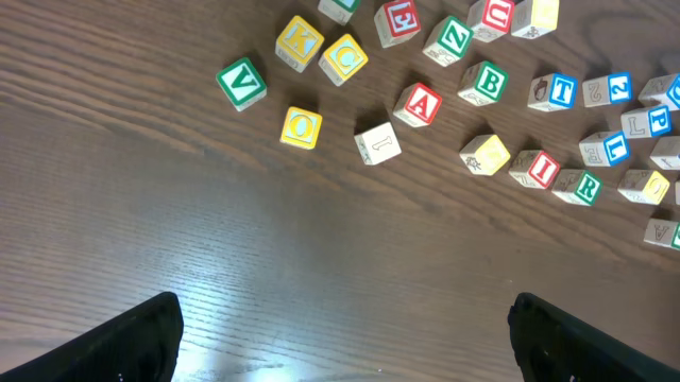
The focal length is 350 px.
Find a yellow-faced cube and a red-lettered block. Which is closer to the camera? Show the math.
Yellow-faced cube: pixel (343, 59), depth ≈ 29.6 cm
Red-lettered block: pixel (534, 169), depth ≈ 34.9 cm
Depths: 29.6 < 34.9
Closer to the camera: yellow-faced cube
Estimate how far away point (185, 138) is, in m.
0.30
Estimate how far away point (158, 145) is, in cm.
29.7
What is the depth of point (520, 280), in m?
0.39
